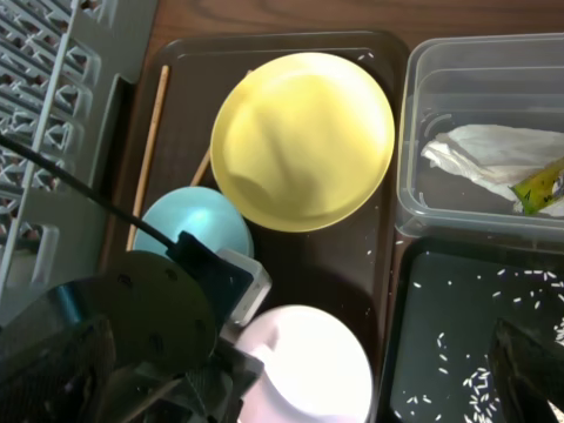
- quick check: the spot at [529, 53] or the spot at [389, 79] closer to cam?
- the spot at [529, 53]
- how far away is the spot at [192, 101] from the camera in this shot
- ~43.8 cm
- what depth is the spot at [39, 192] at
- ~36.9 cm
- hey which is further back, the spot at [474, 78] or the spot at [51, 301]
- the spot at [474, 78]
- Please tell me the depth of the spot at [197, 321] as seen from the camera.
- ~17.6 cm
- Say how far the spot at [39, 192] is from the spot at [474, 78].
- ~40.2 cm
